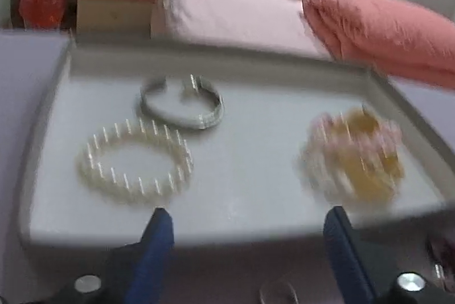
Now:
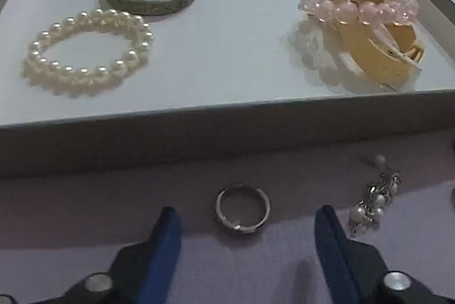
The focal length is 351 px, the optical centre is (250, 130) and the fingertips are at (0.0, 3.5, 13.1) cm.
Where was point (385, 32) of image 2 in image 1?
[375, 159]
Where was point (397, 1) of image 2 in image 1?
[385, 132]
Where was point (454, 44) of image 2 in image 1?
[427, 158]
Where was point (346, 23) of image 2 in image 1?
[345, 152]
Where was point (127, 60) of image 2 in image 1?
[176, 181]
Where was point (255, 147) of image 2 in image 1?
[284, 256]
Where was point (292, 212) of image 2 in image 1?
[312, 302]
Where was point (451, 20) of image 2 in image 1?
[426, 138]
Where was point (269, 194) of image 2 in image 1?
[296, 288]
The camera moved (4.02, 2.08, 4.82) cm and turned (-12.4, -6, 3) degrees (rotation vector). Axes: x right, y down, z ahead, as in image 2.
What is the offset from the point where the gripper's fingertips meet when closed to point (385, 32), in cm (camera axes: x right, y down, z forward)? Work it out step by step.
Same point in image 1: (375, 159)
Lens distortion: too large to triangulate
Depth by eye ~ 19.3 cm
Right of the camera ~ 8.1 cm
Down from the camera ~ -5.8 cm
Offset = (right, down, depth) - fingertips = (8.1, -5.8, 19.3) - (0.0, 3.5, 13.1) = (8.1, -9.3, 6.2) cm
Between the fingers? no
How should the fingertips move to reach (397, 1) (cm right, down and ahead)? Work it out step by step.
Same point in image 1: (385, 132)
Lens distortion: too large to triangulate
Depth by eye ~ 20.4 cm
Right of the camera ~ 9.6 cm
Down from the camera ~ -8.4 cm
Offset = (right, down, depth) - fingertips = (9.6, -8.4, 20.4) - (0.0, 3.5, 13.1) = (9.6, -11.9, 7.3) cm
Between the fingers? no
